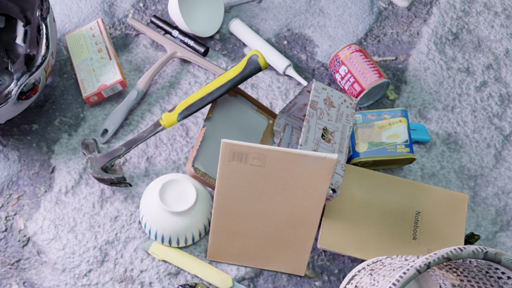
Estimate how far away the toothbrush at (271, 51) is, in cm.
96.1
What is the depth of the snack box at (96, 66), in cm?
95.2
